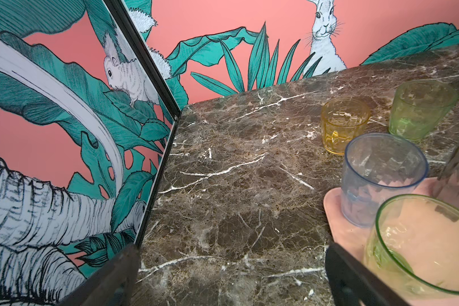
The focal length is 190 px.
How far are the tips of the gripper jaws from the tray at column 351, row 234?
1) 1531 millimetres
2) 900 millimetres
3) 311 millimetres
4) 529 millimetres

3) 311 millimetres

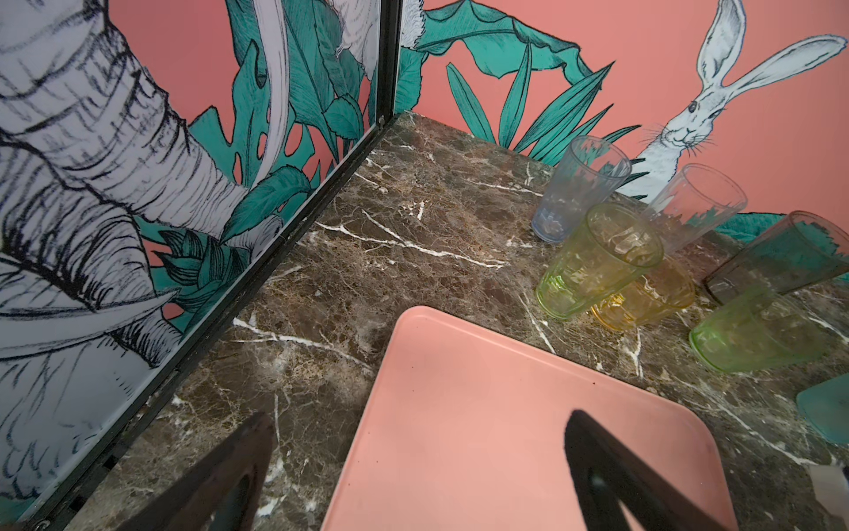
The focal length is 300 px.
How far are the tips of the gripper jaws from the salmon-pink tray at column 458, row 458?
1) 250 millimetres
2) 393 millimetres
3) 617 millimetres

1) 250 millimetres

